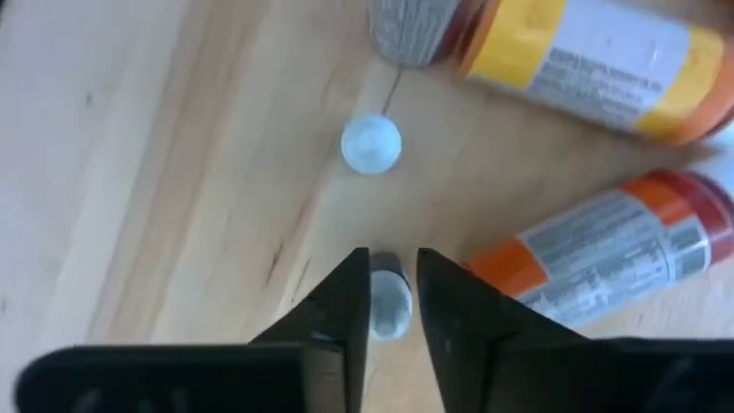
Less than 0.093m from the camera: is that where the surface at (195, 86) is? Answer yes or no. no
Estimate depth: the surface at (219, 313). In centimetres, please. about 14.8cm
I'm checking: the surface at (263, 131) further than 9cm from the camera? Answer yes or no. yes
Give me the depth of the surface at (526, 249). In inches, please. about 4.6in
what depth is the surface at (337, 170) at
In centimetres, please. about 14.2cm
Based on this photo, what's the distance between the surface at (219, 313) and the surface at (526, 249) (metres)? about 0.117m
